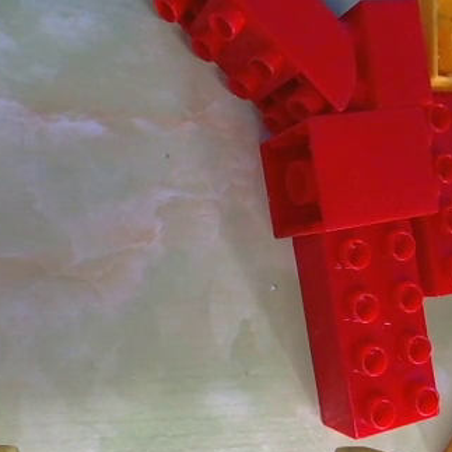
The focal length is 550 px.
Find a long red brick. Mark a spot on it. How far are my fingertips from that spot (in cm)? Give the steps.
Where the fingertips would meet: pixel (175, 440), depth ≈ 9.5 cm
Long red brick: pixel (365, 333), depth ≈ 16.5 cm
Forward = object depth − fingertip depth = 16.5 − 9.5 = 7.0 cm
Right of the fingertips ≈ 5.8 cm
Down from the fingertips ≈ -1.0 cm
Distance = √(forward² + right² + down²) = √(7.0² + 5.8² + (-1.0)²) = 9.1 cm
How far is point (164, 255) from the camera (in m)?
0.170
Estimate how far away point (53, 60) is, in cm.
16.2
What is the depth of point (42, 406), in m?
0.159
